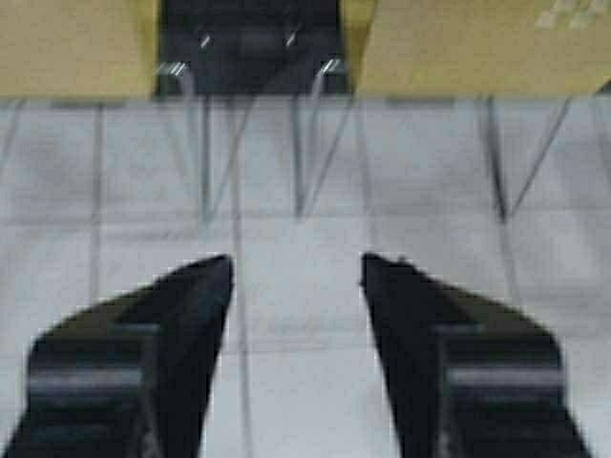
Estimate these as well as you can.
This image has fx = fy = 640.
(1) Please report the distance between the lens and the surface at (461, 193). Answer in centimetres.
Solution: 131.4 cm
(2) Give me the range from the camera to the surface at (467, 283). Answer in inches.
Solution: 49.9 in
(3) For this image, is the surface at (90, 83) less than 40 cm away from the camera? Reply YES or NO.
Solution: NO
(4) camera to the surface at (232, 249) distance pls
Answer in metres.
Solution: 1.254 m
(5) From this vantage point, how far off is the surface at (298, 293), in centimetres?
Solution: 123.8 cm
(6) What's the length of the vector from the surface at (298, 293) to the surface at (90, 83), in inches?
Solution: 22.6 in
